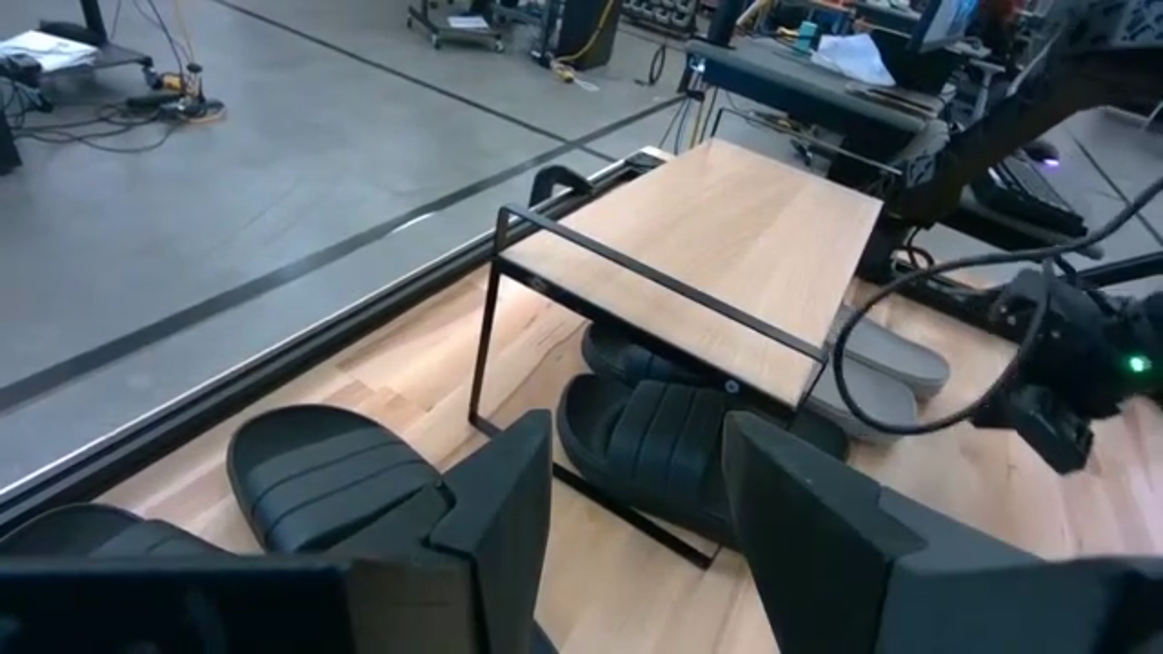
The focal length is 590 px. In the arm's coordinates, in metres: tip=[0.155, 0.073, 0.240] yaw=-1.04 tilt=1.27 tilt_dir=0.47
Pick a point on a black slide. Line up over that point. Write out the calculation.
Black slide: at (79, 529)
Going straight down, the gripper lands: below the image
Error right in the image ≈ -0.234 m
Error up in the image ≈ 0.100 m
Image right, in the arm's axes = (cos(yaw), sin(yaw)) = (cos(-1.04), sin(-1.04)) = (0.506, -0.862)
Image up, in the arm's axes = (-sin(yaw), cos(yaw)) = (0.862, 0.506)
Move = error right × image right + error up × image up = -0.234 × (0.506, -0.862) + 0.100 × (0.862, 0.506) = (-0.032, 0.252) m
Goal = tip + move = (0.155, 0.073) + (-0.032, 0.252) = (0.123, 0.325) m
Distance to move = √((-0.032)² + 0.252²) = 0.254 m
Lined up to begin with (within 0.02 m)? 0.254 ≥ 0.02, so no
